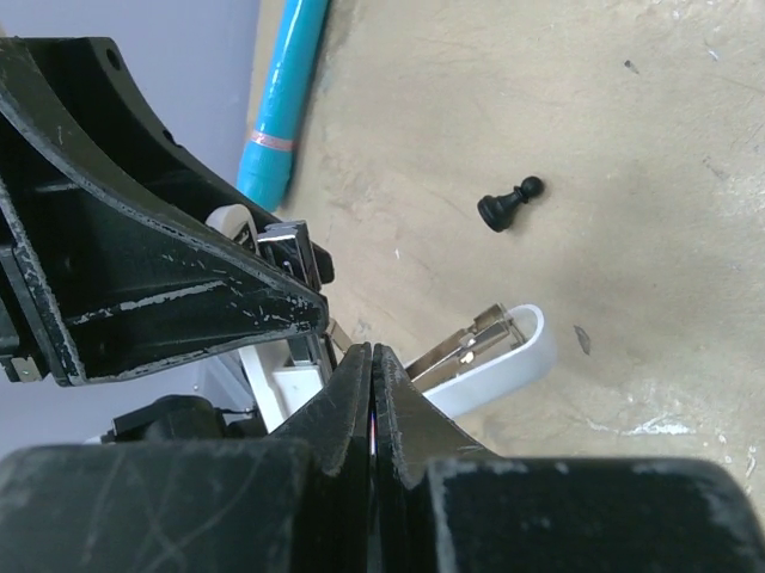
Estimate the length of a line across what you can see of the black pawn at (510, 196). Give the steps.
True size ~ 3.2 cm
Endpoints: (485, 222), (531, 177)
Apparent size = sqrt((531 - 485)**2 + (222 - 177)**2) = 64 px
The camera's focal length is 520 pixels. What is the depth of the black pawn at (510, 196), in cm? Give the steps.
Distance from the camera = focal length * true size / apparent size = 520 * 3.2 / 64 = 26.0 cm
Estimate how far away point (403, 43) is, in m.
0.347
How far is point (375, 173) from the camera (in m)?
0.375
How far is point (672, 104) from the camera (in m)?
0.213
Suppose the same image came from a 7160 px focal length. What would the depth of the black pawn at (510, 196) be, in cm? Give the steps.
Distance from the camera = focal length * true size / apparent size = 7160 * 3.2 / 64 = 358.0 cm
